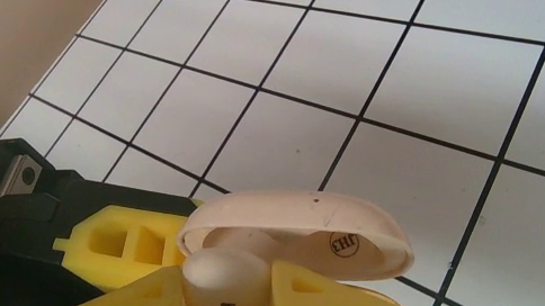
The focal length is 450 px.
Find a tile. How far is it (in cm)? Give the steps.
Position in the image: (453, 87)
Opposite edges: (392, 64), (519, 101)
Apparent size = √((519 - 392)² + (101 - 64)²) = 132 px
Real size ≈ 9.3 cm
Depth = focal length · real size / apparent size = 450 · 9.3 / 132 = 31.7 cm
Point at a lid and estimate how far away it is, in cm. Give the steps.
Position in the image: (327, 248)
Opposite edges: (192, 213), (411, 248)
Apparent size = √((411 - 192)² + (248 - 213)²) = 222 px
Real size ≈ 4.9 cm
Depth = focal length · real size / apparent size = 450 · 4.9 / 222 = 9.9 cm
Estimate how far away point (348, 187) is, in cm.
32.7
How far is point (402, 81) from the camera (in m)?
0.353
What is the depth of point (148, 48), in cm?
51.5
